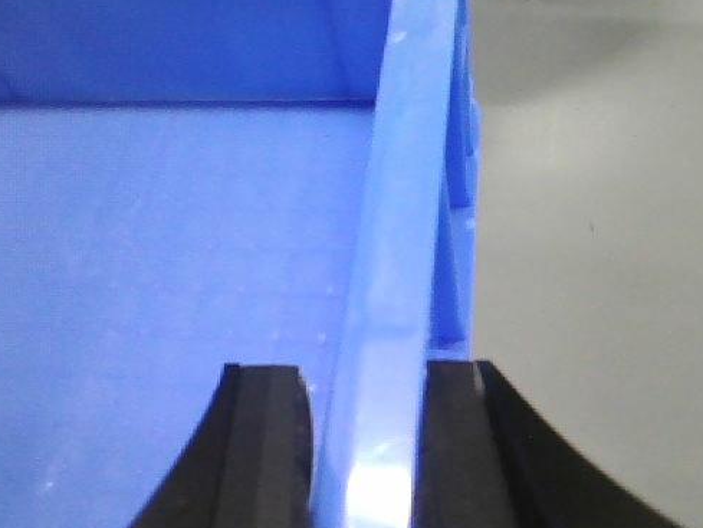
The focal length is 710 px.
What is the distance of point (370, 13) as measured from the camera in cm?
31.9

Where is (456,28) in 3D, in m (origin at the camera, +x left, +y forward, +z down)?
(-0.028, 0.185, -0.062)

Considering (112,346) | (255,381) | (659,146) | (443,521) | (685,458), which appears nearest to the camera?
(443,521)

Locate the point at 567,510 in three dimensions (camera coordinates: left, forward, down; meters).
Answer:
(-0.023, 0.077, 0.026)

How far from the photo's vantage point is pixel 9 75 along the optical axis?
348mm

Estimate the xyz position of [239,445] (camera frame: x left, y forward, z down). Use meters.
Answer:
(0.015, 0.097, 0.024)

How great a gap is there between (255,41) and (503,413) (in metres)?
0.251

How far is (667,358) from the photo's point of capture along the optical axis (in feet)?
3.795

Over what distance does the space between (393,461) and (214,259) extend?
22.1cm

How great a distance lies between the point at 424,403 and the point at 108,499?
8.99 inches

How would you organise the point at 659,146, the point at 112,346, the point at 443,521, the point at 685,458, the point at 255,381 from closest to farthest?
the point at 443,521 → the point at 255,381 → the point at 112,346 → the point at 685,458 → the point at 659,146

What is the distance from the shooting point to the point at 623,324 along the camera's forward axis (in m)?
1.191

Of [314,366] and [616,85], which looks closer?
[314,366]

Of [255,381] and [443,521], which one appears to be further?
[255,381]

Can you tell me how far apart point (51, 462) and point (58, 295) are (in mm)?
73

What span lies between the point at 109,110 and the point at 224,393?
11.38 inches

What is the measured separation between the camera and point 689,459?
1.101m

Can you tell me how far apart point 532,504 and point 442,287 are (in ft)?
0.617

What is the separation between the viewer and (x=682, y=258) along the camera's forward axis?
4.121ft

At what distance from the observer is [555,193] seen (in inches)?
54.34

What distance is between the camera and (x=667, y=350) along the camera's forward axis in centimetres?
116.5

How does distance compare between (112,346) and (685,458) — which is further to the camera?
(685,458)

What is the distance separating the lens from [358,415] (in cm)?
11.6
